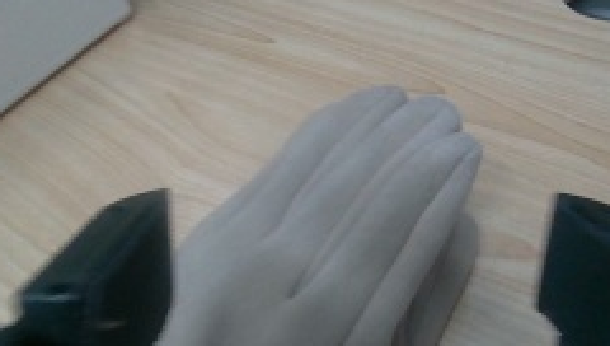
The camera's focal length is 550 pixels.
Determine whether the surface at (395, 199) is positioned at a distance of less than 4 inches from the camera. no
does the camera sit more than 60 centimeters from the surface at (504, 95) no
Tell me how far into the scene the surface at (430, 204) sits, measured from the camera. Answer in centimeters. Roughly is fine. 17
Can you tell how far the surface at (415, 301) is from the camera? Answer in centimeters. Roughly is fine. 17
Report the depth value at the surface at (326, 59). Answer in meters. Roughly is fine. 0.28
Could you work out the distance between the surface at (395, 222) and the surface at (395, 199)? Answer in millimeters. 7
